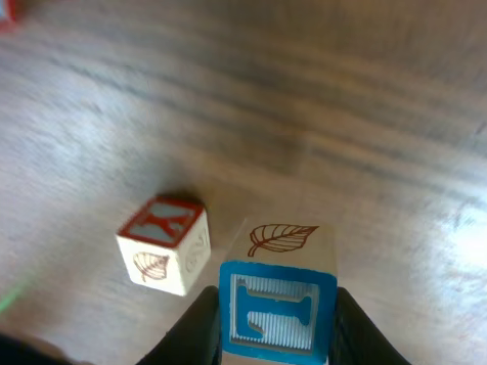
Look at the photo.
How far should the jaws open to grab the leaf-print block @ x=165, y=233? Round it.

approx. 2 inches

